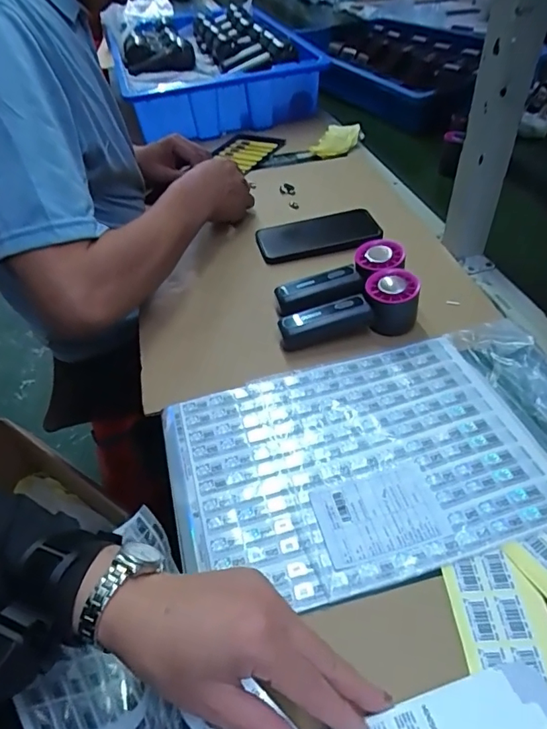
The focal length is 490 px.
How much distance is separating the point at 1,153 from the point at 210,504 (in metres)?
0.368

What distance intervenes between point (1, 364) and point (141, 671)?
1681mm

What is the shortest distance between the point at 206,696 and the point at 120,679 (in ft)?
0.491

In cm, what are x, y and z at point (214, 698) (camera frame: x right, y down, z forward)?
(-3.2, 18.3, 27.0)

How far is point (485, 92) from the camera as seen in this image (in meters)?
0.527

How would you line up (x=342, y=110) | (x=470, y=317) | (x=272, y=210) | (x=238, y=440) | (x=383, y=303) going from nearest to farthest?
(x=238, y=440)
(x=383, y=303)
(x=470, y=317)
(x=272, y=210)
(x=342, y=110)

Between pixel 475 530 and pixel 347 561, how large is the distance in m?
0.105

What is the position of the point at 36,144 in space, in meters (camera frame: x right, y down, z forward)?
(-0.219, -0.203, 0.454)

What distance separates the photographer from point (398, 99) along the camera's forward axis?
95.7 cm

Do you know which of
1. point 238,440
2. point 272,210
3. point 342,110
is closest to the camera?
point 238,440

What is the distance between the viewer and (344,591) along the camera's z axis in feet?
1.203

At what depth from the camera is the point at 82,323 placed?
73.2 centimetres

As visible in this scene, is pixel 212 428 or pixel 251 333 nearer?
pixel 212 428

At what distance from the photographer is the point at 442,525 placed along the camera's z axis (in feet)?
1.295

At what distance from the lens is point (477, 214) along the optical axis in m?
0.681

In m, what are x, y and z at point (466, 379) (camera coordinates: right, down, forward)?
(0.196, 0.015, 0.499)

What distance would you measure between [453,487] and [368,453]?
0.077m

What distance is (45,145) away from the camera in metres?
0.463

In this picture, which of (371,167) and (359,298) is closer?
(359,298)

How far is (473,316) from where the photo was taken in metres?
0.576

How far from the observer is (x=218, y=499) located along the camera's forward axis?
43.1 cm

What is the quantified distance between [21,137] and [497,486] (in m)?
0.517
